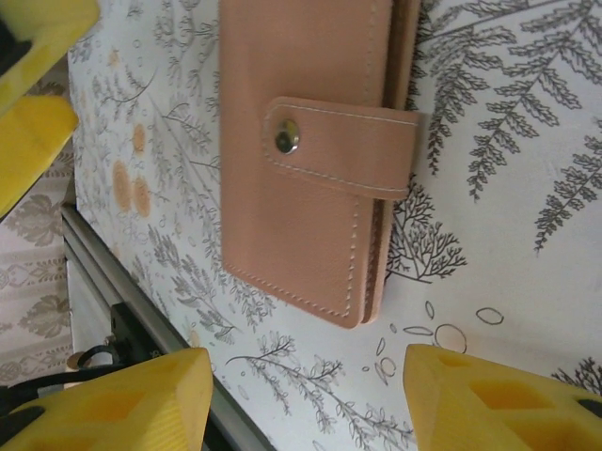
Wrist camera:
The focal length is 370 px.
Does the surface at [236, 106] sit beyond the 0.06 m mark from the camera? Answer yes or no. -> yes
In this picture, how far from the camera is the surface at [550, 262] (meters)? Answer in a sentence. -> Along the camera's viewing axis, the surface at [550, 262] is 0.081 m out.
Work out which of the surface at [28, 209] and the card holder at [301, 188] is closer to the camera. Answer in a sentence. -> The nearer to the camera, of the surface at [28, 209] and the card holder at [301, 188], is the card holder at [301, 188].
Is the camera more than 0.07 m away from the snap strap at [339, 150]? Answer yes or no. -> yes
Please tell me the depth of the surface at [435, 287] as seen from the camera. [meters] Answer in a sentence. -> Looking through the camera, the surface at [435, 287] is about 0.102 m away.
